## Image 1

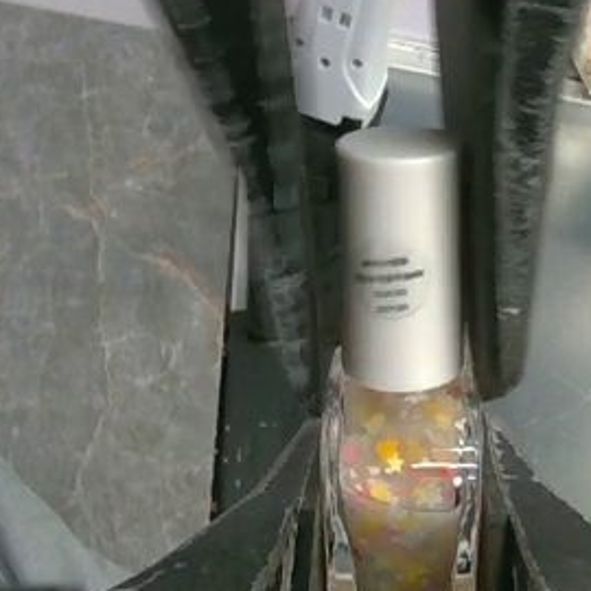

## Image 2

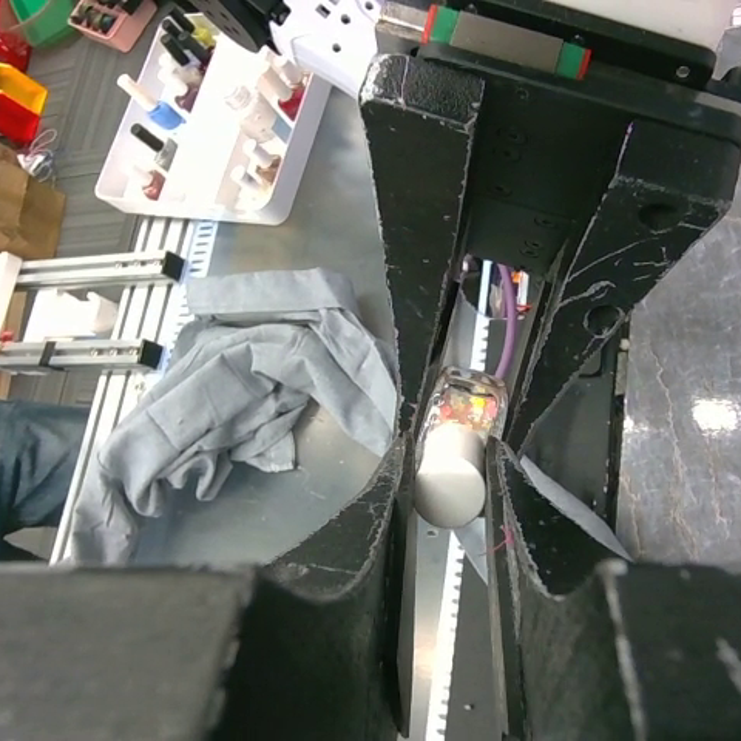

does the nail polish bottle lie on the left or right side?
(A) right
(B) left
B

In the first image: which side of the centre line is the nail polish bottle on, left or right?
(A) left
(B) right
B

